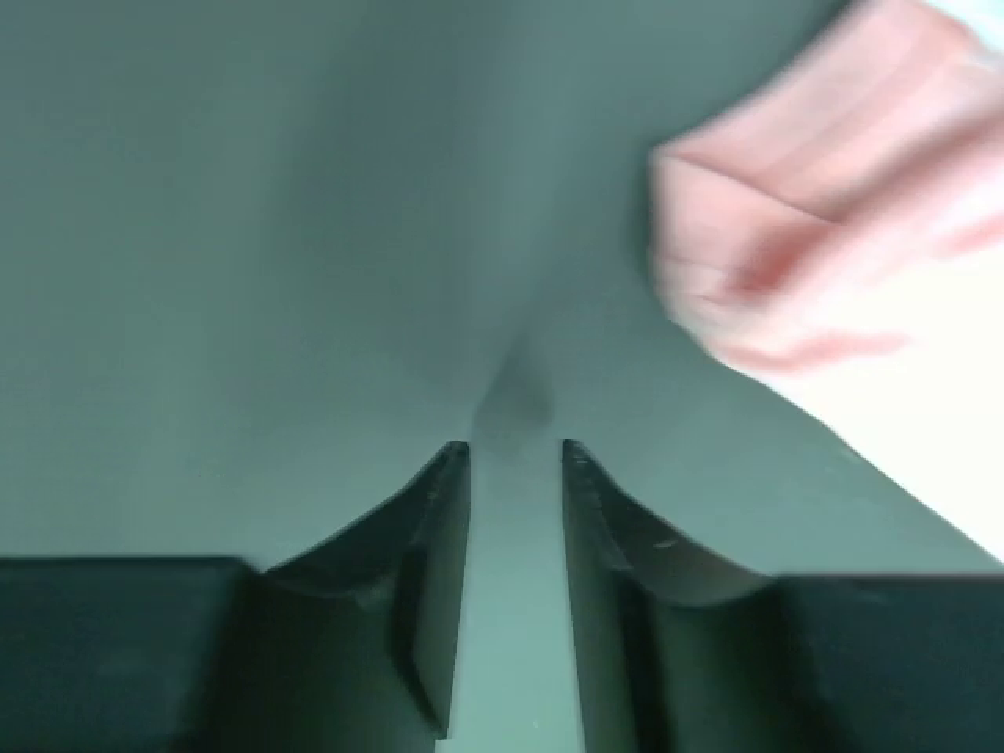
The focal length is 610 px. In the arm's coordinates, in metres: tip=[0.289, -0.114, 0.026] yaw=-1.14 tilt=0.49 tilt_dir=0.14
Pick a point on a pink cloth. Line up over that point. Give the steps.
Pink cloth: pixel (827, 259)
Going straight down, the gripper lands at: (506, 429)
Gap right in the image ≈ 0.076 m
Gap up in the image ≈ 0.044 m
Image right, in the arm's axes = (cos(yaw), sin(yaw)) = (cos(-1.14), sin(-1.14)) = (0.418, -0.909)
Image up, in the arm's axes = (-sin(yaw), cos(yaw)) = (0.909, 0.418)
Move = gap right × image right + gap up × image up = 0.076 × (0.418, -0.909) + 0.044 × (0.909, 0.418) = (0.072, -0.051) m
New position = tip + move = (0.289, -0.114) + (0.072, -0.051) = (0.361, -0.165) m
Distance to move = √(0.072² + (-0.051)²) = 0.088 m
Lined up already (within 0.02 m)? 0.088 ≥ 0.02, so no
